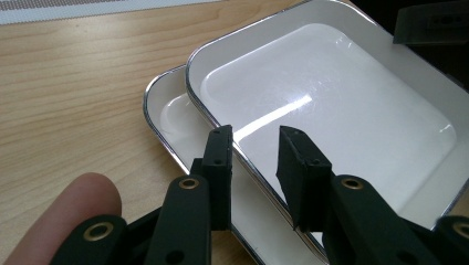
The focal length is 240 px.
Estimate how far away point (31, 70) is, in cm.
14.4
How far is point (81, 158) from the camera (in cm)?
12.4
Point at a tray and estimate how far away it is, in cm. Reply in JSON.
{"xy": [310, 71], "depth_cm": 18.9}
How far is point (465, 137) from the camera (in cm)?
17.5
